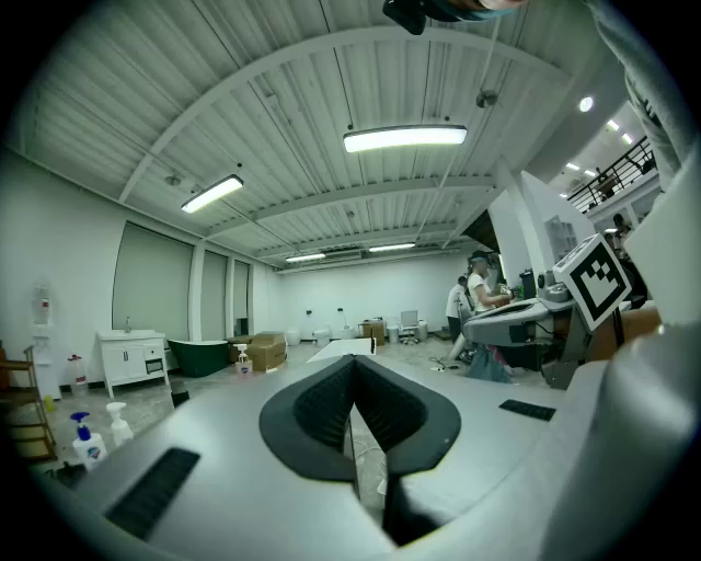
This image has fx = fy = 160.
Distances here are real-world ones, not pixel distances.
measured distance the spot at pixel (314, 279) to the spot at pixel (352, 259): 1.61 m.
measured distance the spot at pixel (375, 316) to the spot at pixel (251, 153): 5.04 m.
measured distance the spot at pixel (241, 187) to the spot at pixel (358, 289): 4.32 m.
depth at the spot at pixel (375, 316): 5.30 m.
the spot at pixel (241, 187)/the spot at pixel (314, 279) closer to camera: The spot at pixel (241, 187).
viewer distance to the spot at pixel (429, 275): 5.17 m.
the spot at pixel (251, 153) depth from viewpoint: 1.50 m.
